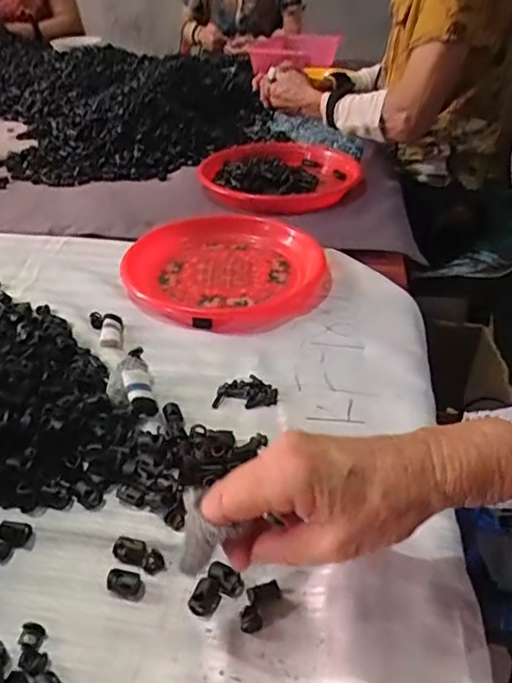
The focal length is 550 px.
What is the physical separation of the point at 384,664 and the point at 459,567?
0.254ft

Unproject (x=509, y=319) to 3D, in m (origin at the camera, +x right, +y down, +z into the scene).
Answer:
(0.422, -0.036, 0.910)

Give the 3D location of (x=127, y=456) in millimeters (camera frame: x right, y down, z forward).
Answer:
(-94, 84, 399)

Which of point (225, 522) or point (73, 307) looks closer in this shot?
point (225, 522)

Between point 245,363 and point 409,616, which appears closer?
point 409,616

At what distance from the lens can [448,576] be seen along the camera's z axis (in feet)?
1.091

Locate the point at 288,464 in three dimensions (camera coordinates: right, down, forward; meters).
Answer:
(0.016, 0.060, 0.265)

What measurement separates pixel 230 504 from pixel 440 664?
0.498 feet

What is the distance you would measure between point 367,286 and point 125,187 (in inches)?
17.03

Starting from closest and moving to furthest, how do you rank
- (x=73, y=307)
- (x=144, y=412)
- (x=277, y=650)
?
(x=277, y=650) → (x=144, y=412) → (x=73, y=307)

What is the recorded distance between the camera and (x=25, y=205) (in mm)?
789

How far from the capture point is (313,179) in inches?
30.62

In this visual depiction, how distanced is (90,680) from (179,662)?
4.7 centimetres

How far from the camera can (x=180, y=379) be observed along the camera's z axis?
1.599ft

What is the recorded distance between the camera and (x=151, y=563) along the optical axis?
1.147ft

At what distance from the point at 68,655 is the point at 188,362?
25.8 centimetres

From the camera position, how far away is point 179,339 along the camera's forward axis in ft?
1.752

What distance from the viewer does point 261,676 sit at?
300mm

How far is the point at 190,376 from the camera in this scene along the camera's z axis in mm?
491

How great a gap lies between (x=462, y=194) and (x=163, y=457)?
59.7 cm

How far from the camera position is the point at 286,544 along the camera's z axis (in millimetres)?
280

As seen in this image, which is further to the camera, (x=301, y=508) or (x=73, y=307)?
(x=73, y=307)

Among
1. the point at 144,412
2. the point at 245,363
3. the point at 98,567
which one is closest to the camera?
the point at 98,567
